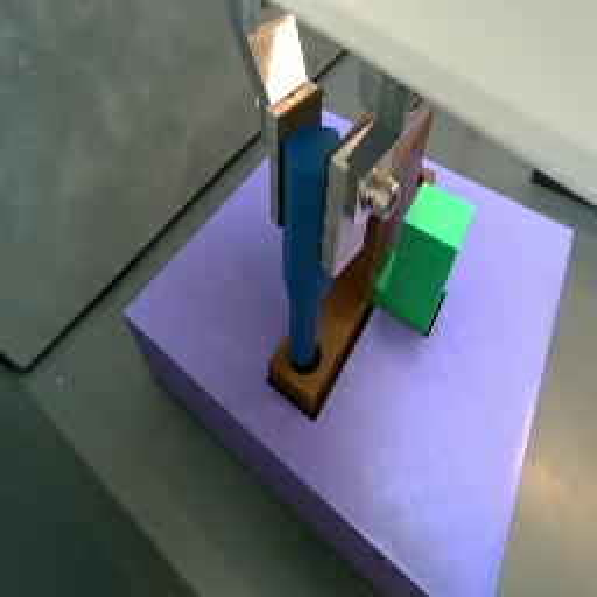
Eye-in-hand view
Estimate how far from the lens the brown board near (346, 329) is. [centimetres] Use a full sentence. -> The brown board near (346, 329) is at a depth of 21.4 centimetres.
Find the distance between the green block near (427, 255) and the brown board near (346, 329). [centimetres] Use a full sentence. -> As the crow flies, the green block near (427, 255) to the brown board near (346, 329) is 5.5 centimetres.
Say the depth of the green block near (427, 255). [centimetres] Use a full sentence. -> The camera sees the green block near (427, 255) at a depth of 19.4 centimetres.
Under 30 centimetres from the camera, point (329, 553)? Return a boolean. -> true
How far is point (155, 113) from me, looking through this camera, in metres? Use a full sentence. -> Point (155, 113) sits 0.343 metres from the camera.
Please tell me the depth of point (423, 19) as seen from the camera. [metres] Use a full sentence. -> Relative to the camera, point (423, 19) sits at a depth of 0.067 metres.
